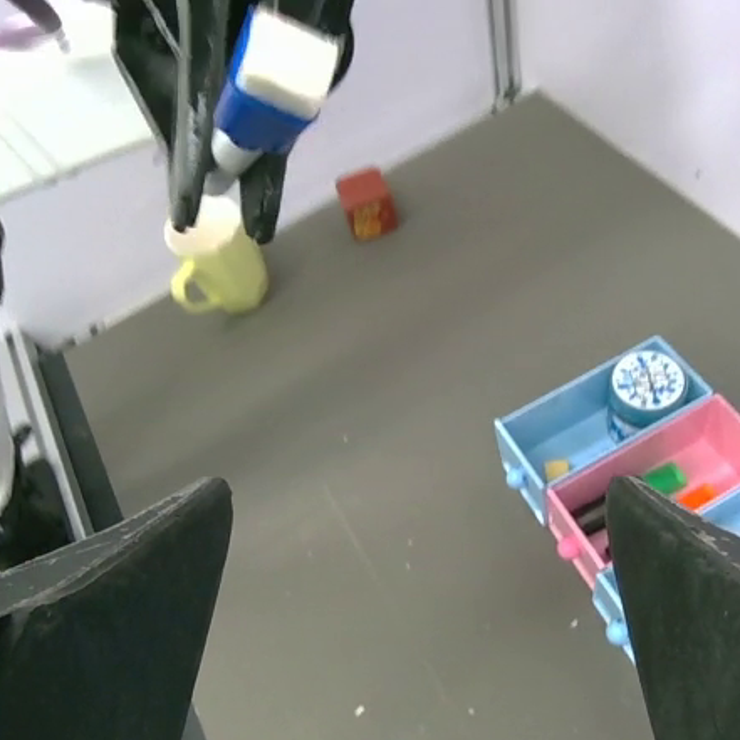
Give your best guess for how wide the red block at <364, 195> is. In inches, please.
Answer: Around 2.2 inches.
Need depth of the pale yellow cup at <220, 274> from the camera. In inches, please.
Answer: Around 27.4 inches.
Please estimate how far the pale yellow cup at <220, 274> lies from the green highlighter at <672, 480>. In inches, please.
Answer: Around 19.5 inches.
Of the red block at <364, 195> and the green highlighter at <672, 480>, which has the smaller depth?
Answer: The green highlighter.
